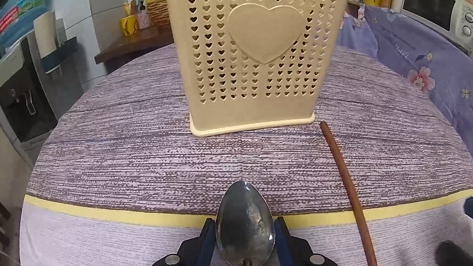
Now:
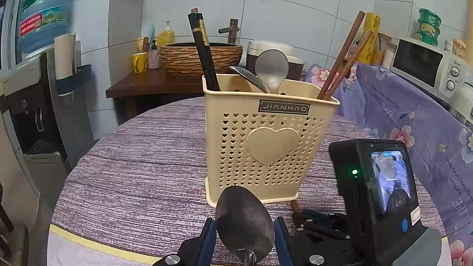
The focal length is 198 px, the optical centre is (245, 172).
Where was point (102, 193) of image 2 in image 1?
[73, 145]
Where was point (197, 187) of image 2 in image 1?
[180, 116]
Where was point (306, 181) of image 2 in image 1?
[323, 103]
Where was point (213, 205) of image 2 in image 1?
[198, 133]
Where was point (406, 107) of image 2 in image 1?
[422, 48]
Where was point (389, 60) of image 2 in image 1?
[398, 3]
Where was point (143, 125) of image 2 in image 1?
[126, 72]
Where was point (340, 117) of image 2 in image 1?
[352, 50]
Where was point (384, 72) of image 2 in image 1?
[394, 13]
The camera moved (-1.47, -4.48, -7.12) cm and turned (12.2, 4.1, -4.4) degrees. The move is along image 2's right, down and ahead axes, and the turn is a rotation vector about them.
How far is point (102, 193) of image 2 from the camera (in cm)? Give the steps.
Same point in image 1: (73, 145)
Lens distortion: too large to triangulate
Estimated depth ≈ 23.6 cm
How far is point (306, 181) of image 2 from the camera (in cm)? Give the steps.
Same point in image 1: (323, 103)
Lens distortion: too large to triangulate
Estimated depth ≈ 31.5 cm
